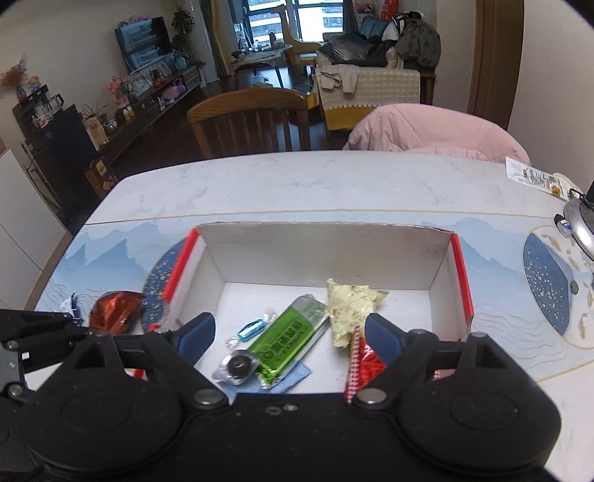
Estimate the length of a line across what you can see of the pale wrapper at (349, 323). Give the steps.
True size ≈ 6.4 cm
Edges: (346, 346), (357, 285)
Size in pixels = √((357 - 346)² + (346 - 285)²) = 62 px
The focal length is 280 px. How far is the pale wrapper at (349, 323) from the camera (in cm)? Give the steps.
Distance = focal length × true size / size in pixels = 280 × 6.4 / 62 = 28.9 cm
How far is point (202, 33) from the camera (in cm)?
316.9
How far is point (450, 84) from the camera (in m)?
1.45
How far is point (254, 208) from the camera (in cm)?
46.2
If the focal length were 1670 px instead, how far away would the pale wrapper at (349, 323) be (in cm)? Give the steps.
Distance = focal length × true size / size in pixels = 1670 × 6.4 / 62 = 172.4 cm
